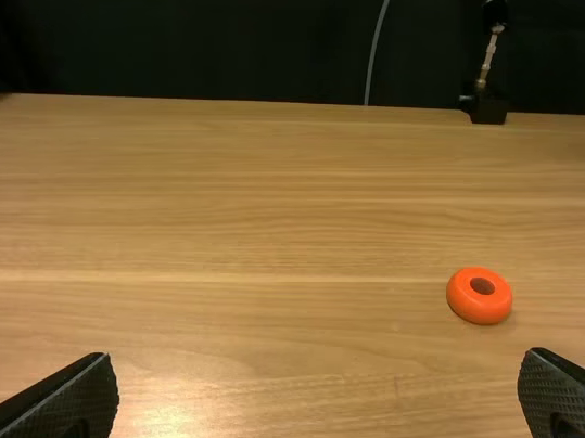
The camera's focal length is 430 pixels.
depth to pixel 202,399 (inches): 9.1
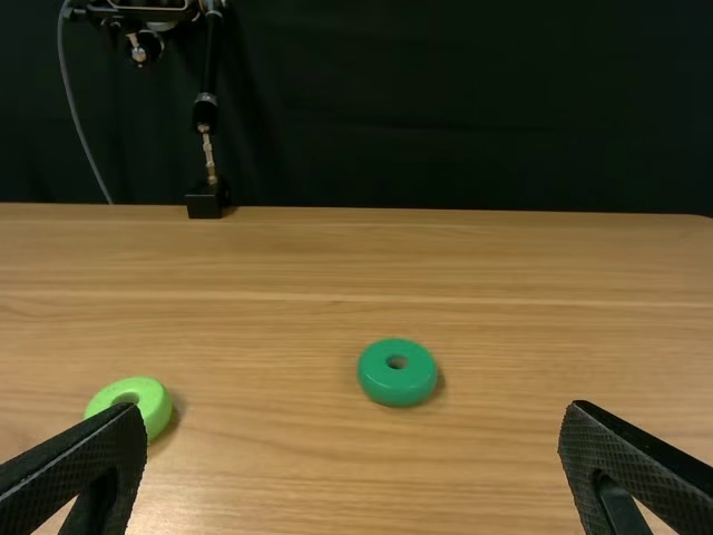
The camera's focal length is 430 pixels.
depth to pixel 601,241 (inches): 20.9
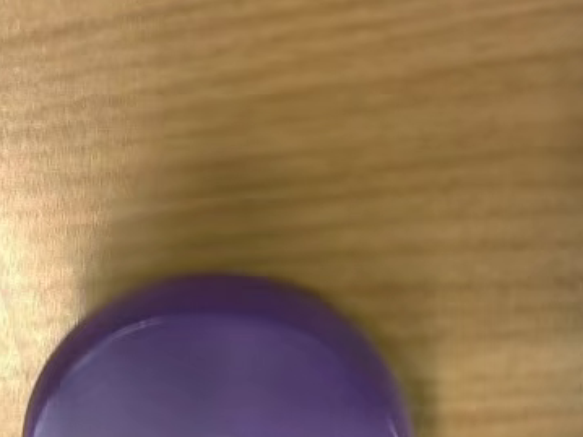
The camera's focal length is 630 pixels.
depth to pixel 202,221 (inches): 4.9
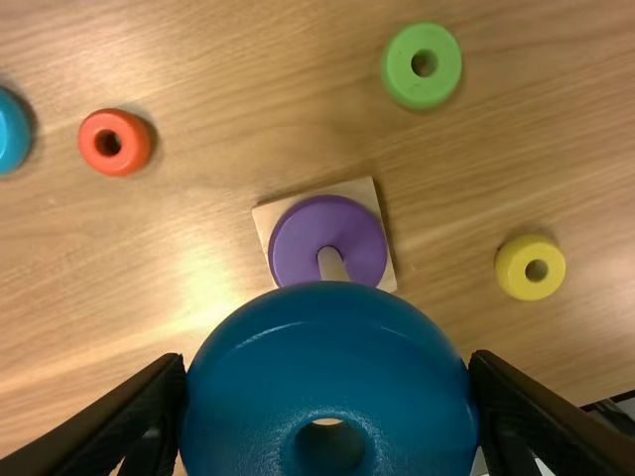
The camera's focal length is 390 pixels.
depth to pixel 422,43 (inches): 9.5
